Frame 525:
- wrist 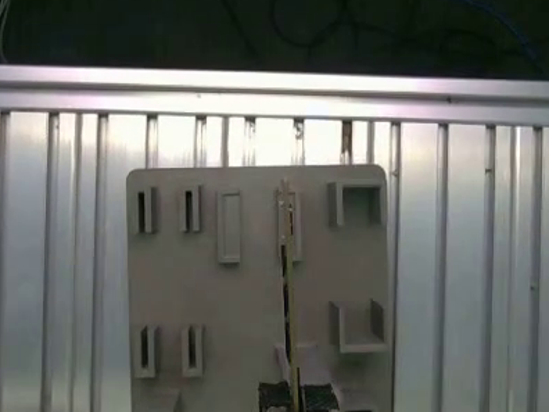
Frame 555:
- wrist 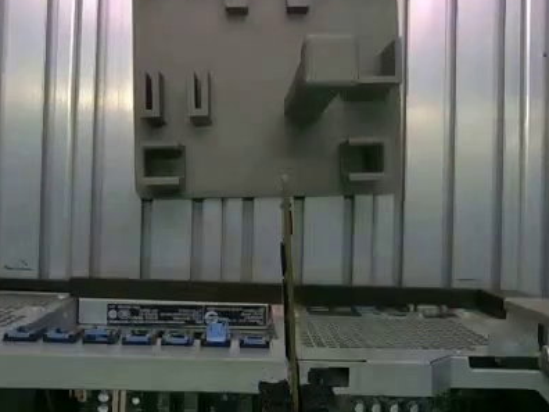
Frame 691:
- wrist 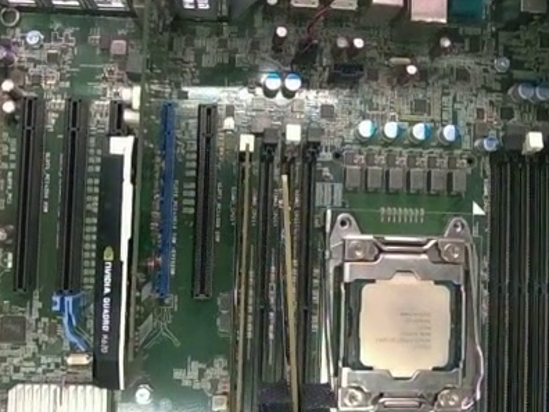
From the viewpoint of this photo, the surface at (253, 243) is 10.3 inches away.
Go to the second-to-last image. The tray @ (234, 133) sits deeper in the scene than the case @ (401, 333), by 3.8 inches.
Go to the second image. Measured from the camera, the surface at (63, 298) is 15.8 inches away.
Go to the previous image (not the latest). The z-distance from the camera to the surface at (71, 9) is 16.8 inches.
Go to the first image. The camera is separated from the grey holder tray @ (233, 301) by 17.2 inches.
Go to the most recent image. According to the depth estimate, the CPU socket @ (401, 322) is 10.2 inches from the camera.
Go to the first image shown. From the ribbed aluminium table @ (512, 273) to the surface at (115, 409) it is 13.5 inches.
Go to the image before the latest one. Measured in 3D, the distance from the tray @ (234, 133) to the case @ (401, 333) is 7.7 inches.
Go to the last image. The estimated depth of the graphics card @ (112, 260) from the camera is 7.4 inches.
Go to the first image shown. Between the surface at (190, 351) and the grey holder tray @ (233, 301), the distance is 2.0 inches.
